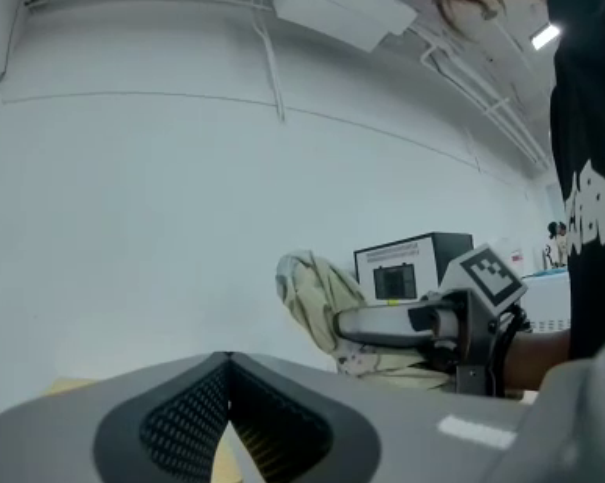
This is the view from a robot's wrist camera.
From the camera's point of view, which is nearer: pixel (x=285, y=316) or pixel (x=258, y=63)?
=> pixel (x=285, y=316)
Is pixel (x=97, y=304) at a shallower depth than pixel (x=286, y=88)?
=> yes
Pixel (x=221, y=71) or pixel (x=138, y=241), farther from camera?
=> pixel (x=221, y=71)
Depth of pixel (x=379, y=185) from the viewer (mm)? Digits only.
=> 1531
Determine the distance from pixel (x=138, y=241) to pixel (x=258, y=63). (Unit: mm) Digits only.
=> 1355
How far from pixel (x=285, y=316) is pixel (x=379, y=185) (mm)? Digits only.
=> 1012
